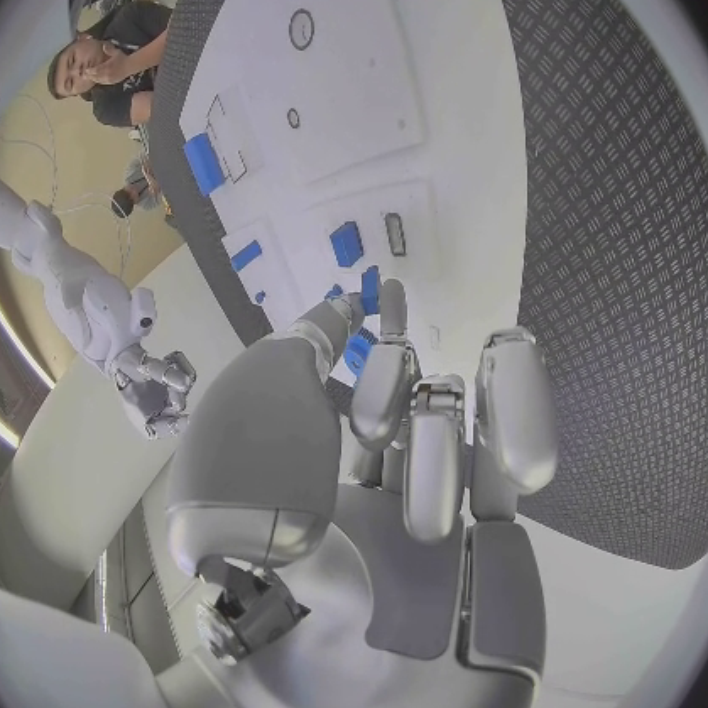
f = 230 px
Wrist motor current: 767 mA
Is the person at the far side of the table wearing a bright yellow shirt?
No, the shirt is black.
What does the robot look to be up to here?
It seems to be picking up blue parts and placing them on the white board.
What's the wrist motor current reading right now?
The wrist motor current is 767 mA.
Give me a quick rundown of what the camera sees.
A silver-grey robot hand is in the foreground, reaching over a white surface with outlined shapes and several blue parts on it. Another robot arm and hand is off to the left, and dark textured matting shows around the white surface. A couple of people are in the background at upper left.
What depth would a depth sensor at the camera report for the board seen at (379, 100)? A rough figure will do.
roughly 92 mm
